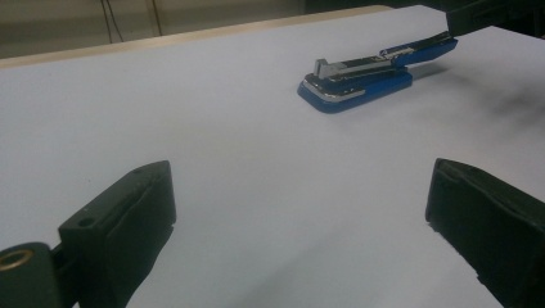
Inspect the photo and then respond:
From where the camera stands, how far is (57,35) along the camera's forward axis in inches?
44.37

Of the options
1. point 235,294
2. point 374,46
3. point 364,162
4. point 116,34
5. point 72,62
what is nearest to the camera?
point 235,294

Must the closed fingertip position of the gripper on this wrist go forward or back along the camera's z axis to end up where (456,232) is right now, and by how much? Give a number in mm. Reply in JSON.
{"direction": "back", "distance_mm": 34}

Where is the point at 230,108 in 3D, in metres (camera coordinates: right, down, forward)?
(-0.041, -0.045, 0.272)

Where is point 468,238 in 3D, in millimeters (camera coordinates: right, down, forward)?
(54, 23, 76)

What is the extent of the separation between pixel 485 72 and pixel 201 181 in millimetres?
383

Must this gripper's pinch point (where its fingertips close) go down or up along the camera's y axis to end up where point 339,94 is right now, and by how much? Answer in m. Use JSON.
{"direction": "up", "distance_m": 0.066}

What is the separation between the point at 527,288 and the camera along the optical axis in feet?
0.201

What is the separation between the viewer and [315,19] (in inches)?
22.05

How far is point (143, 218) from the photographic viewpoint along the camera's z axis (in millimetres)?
73

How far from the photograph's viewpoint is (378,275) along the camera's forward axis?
0.154 meters

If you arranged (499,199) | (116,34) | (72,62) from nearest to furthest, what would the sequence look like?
(499,199)
(72,62)
(116,34)

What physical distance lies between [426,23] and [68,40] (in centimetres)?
133.0

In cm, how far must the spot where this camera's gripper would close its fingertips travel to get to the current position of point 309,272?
7.1

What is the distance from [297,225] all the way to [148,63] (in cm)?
27.8

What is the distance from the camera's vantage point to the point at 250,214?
0.180 metres

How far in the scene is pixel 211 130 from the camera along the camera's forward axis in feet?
0.805

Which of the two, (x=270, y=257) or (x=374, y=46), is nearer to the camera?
(x=270, y=257)

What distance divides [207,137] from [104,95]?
13.1 centimetres

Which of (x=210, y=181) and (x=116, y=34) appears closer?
(x=210, y=181)

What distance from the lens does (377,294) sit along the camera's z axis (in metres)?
0.146

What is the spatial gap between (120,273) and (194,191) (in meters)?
0.131

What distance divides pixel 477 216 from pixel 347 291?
0.310ft

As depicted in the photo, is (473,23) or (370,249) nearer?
(370,249)

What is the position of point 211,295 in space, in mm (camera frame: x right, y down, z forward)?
(-32, 73, 143)

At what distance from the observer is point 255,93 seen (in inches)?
11.63

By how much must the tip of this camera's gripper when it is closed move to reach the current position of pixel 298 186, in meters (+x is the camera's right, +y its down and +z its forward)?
(0.009, 0.016, 0.087)
